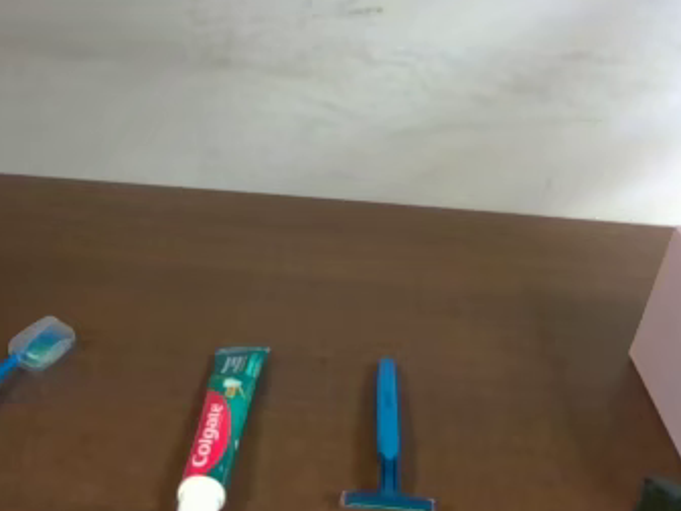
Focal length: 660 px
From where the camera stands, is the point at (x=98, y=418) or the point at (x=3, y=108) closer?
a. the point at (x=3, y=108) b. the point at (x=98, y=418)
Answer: b.
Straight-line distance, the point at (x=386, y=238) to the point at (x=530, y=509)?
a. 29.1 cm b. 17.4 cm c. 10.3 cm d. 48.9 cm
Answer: a.
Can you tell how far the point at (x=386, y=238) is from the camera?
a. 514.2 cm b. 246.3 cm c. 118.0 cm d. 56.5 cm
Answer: d.
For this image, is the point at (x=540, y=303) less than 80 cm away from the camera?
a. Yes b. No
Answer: a.
